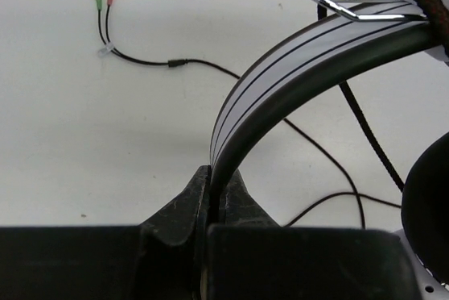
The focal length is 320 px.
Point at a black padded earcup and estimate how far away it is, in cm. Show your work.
Position in the image: (441, 213)
Opposite edges: (442, 137), (442, 281)
Span in pixels = 281 - 137 = 144 px
Actual span ~ 7.3 cm
Depth = focal length * actual span / span in pixels = 320 * 7.3 / 144 = 16.2 cm
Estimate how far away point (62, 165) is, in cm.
42.5
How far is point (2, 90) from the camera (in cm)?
42.8
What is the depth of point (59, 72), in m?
0.437
